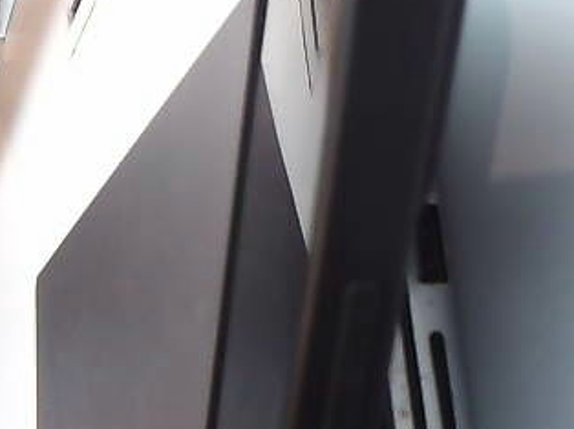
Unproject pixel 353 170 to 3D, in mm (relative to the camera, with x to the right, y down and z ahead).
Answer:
(6, -4, 79)

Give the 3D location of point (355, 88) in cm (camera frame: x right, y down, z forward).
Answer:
(0.6, -1.2, 7.6)

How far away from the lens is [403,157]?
0.079 m

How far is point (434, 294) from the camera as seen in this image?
0.118 m

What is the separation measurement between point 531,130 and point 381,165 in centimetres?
4.0

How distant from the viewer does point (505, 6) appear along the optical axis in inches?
4.57

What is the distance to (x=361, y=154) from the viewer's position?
0.078 meters

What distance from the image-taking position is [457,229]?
0.122 meters

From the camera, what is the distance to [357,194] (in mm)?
80

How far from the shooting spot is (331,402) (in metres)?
0.085

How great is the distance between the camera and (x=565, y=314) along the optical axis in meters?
0.103

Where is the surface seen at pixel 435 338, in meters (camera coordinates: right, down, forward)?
(0.021, 0.018, 0.117)

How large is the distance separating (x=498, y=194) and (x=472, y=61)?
21mm

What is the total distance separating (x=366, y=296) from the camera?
0.082 meters
